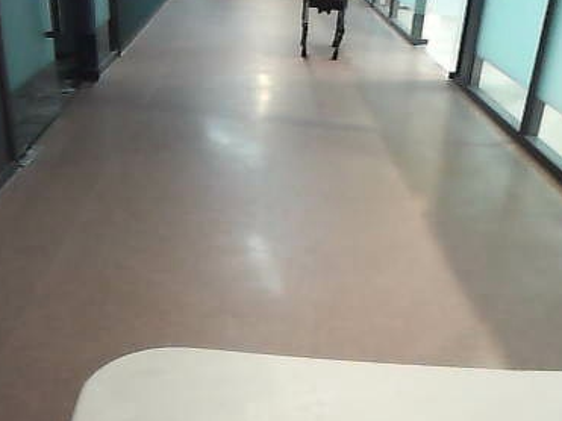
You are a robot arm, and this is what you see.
Guess how far pixel column 523, row 3 is from the lens. Measure in feet. Answer in a sentence. Judging by eye, pixel column 523, row 3 is 11.5ft from the camera.
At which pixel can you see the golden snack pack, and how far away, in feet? I can't spot any golden snack pack.
Need depth of the corridor floor at column 288, row 209 from the camera. Measure in feet. Answer in a sentence. From where the picture was taken, the corridor floor at column 288, row 209 is about 8.3ft away.
